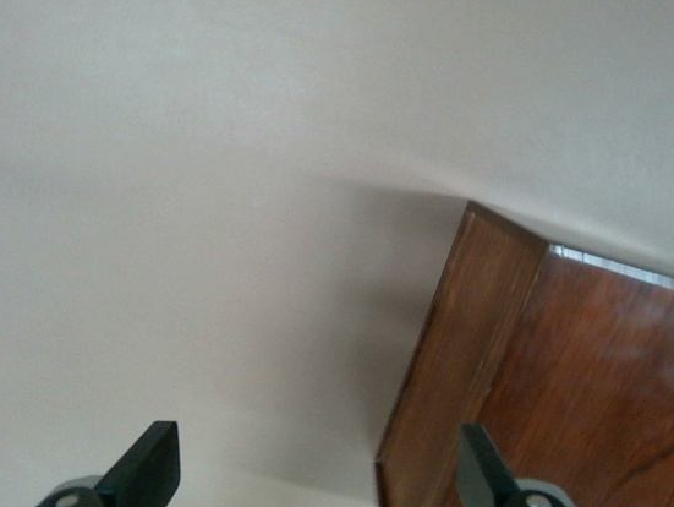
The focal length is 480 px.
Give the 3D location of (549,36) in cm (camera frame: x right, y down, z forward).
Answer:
(21.1, -21.5, 46.9)

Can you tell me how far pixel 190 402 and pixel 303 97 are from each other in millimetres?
380

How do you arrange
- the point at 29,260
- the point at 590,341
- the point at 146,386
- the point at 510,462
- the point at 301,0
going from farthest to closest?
the point at 146,386
the point at 29,260
the point at 301,0
the point at 510,462
the point at 590,341

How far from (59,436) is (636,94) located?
77.1cm

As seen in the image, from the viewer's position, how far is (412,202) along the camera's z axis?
20.11 inches

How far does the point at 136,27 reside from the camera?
18.72 inches

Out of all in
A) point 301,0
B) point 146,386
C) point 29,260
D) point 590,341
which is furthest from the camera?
point 146,386

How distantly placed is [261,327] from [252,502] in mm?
248

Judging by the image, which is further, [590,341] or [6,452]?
[6,452]

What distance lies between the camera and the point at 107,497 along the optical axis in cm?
11.2

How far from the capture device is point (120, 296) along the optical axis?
0.543 metres

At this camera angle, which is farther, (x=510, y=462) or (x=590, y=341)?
(x=510, y=462)

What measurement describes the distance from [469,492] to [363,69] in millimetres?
431

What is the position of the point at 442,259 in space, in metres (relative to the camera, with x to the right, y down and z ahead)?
(0.117, 0.006, 0.524)

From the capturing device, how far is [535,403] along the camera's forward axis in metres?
0.332

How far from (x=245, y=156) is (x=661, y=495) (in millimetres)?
475

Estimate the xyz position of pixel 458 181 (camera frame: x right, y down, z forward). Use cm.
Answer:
(12.9, -7.6, 50.5)

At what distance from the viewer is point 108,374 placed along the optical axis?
0.567m

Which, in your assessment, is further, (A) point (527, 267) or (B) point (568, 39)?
(B) point (568, 39)

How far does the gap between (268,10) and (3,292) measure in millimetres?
428

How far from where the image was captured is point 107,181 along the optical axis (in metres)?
0.512

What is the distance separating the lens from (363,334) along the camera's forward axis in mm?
548

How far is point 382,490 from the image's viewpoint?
0.528 meters
